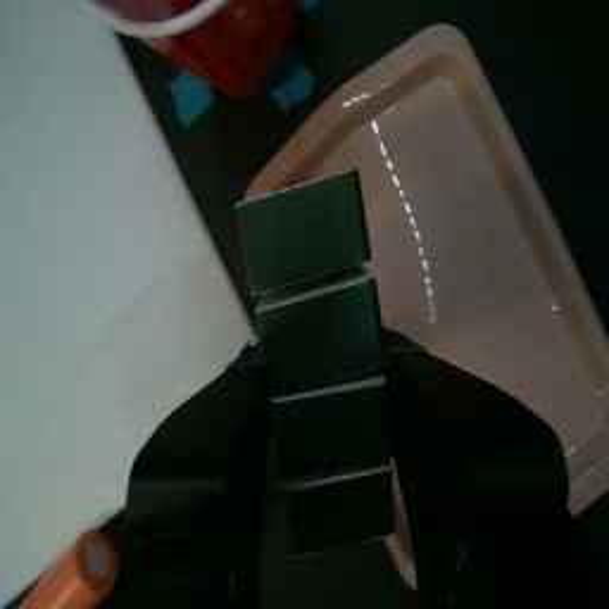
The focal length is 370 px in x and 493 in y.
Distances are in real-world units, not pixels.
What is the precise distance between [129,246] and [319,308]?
0.632 ft

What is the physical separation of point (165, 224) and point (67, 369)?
0.347ft

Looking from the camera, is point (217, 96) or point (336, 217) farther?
point (217, 96)

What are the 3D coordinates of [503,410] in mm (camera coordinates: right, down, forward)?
(44, 17, 82)

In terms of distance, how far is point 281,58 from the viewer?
227mm

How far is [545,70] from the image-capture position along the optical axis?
211 mm

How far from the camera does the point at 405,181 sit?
0.734ft

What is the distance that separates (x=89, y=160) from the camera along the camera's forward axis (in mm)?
251

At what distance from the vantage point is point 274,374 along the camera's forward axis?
0.107m

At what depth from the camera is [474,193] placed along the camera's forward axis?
0.218 metres

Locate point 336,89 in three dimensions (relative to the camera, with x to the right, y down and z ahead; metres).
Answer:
(0.018, -0.099, 0.227)

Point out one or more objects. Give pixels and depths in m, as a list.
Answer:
- white cutting board [98, 289]: 0.254 m
- flat pink tray [465, 217]: 0.219 m
- dark green sushi roll [322, 360]: 0.107 m

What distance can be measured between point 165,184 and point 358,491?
7.89 inches

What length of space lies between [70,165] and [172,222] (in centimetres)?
8.1

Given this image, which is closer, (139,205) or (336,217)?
(336,217)

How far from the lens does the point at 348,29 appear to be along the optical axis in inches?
8.84

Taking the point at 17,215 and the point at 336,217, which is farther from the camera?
the point at 17,215

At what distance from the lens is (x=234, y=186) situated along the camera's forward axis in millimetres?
238
